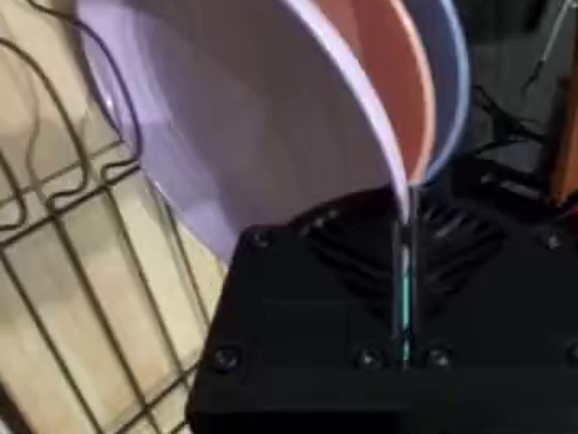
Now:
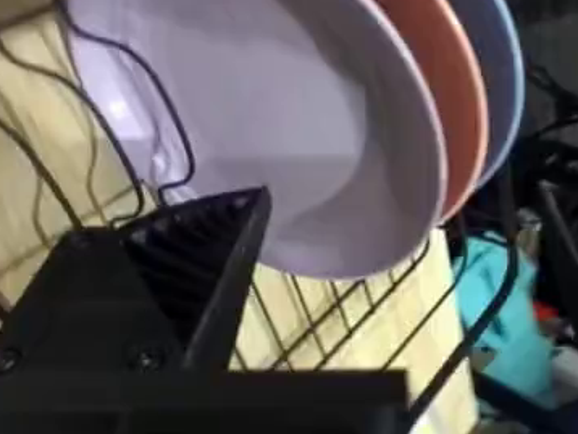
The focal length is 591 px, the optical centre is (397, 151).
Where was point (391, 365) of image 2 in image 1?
hidden
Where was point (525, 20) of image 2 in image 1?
[468, 40]
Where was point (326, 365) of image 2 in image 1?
hidden
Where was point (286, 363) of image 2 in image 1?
hidden
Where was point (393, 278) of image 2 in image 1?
hidden
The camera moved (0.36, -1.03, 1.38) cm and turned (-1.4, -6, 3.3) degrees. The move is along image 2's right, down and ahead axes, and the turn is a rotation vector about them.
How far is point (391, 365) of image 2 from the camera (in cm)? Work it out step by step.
Same point in image 1: hidden, so can't triangulate
Estimated depth ~ 55.3 cm
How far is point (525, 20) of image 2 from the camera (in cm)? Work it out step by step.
Same point in image 1: (468, 40)
Lens distortion: small
Corrected for the turn = (468, 40) rotated by (1.4, 6, -3.3) degrees = (525, 17)
Shift in y = 17 - 20 = -3 px, too small to triangulate
Estimated depth ~ 246.9 cm
